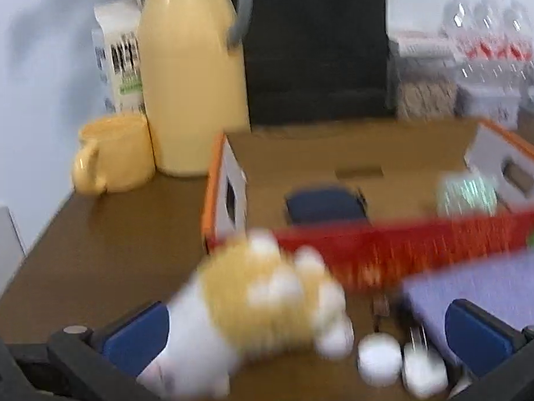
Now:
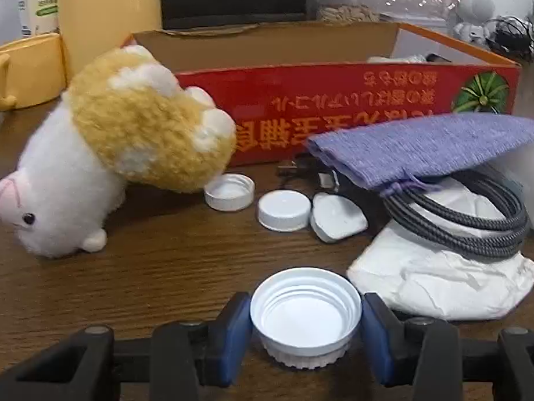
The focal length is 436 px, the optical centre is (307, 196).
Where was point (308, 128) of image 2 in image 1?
[400, 270]
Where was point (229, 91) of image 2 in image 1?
[334, 246]
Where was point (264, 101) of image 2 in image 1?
[361, 248]
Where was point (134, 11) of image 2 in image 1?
[221, 101]
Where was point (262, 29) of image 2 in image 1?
[349, 128]
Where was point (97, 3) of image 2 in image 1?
[184, 94]
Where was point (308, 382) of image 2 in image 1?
out of view
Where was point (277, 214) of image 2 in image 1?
[375, 368]
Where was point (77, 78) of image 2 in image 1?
[205, 269]
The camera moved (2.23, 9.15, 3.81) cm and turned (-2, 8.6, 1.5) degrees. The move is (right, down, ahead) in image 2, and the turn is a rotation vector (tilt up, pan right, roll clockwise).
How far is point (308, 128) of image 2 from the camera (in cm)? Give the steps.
Same point in image 1: (400, 270)
Lens distortion: small
With the camera's turn undone = (400, 270) rotated by (2, -8.6, -1.5) degrees = (335, 252)
Shift in y = 252 - 128 = 124 px
Pixels from centre = 252 - 196 = 56 px
Depth = (focal length × move down - pixels from centre × move ahead) / shift = (436 × 9.15 - 56 × 3.81) / 124 = (3989.4 - 213.36) / 124 = 3776.04 / 124 = 30.5 cm
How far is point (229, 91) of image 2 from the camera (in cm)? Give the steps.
Same point in image 1: (334, 246)
Lens distortion: small
With the camera's turn undone = (334, 246) rotated by (2, -8.6, -1.5) degrees = (270, 231)
Shift in y = 231 - 91 = 140 px
Pixels from centre = 231 - 196 = 35 px
Depth = (focal length × move down - pixels from centre × move ahead) / shift = (436 × 9.15 - 35 × 3.81) / 140 = (3989.4 - 133.35) / 140 = 3856.05 / 140 = 27.5 cm
